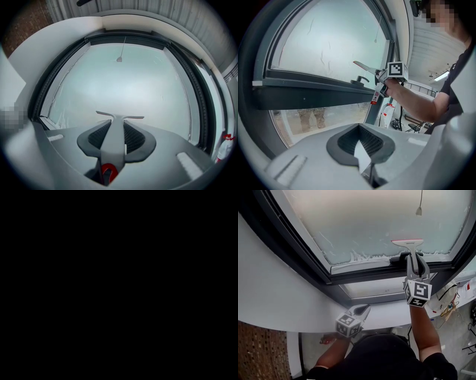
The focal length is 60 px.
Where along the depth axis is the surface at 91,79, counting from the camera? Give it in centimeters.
~25.8cm.

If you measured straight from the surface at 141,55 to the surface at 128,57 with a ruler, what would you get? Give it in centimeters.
~11.2cm.

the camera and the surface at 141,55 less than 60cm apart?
Yes.

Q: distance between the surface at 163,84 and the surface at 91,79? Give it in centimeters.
~35.5cm.

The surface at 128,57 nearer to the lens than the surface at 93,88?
No.

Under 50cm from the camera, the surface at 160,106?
Yes.

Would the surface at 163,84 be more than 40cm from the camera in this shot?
No.

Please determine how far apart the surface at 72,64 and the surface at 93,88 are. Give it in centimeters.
~33.3cm.

